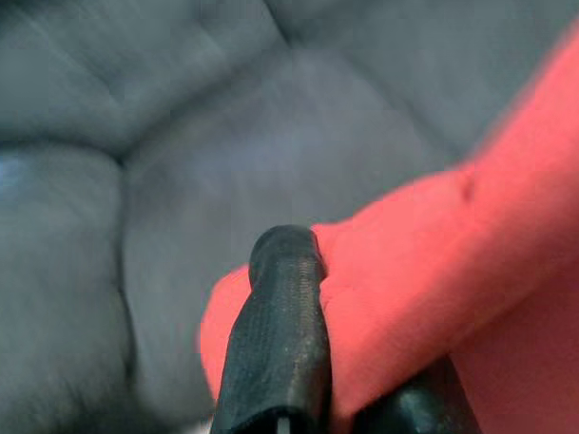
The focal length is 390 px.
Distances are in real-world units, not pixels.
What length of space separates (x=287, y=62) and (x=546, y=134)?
33.15 inches

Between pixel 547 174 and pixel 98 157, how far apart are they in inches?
34.27

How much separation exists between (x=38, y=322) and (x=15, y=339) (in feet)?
0.091

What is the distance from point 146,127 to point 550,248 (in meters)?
0.841

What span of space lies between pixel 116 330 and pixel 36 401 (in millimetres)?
113

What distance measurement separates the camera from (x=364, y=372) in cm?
5.4

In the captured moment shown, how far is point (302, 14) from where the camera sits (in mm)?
823

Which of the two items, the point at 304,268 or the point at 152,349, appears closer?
the point at 304,268

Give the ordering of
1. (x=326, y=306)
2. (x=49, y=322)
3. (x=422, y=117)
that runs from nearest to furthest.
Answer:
1. (x=326, y=306)
2. (x=49, y=322)
3. (x=422, y=117)

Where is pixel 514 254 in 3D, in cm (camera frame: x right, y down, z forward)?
(4.1, 0.7, 6.9)

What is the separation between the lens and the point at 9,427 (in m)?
0.406

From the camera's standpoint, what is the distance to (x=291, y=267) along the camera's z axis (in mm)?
72

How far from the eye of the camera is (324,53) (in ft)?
2.734

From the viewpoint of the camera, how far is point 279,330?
0.187ft

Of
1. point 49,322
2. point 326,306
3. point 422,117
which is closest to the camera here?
point 326,306

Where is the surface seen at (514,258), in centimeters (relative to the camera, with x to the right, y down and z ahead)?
(4.1, 0.8, 6.9)

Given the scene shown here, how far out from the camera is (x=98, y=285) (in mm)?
542

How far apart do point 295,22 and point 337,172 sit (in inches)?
18.60

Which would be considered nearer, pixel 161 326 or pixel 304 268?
pixel 304 268

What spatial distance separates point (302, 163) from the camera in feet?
1.838

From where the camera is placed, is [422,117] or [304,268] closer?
[304,268]

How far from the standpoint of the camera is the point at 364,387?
54 mm

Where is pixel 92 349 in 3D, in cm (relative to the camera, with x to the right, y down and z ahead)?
(-23.8, 15.9, 46.5)
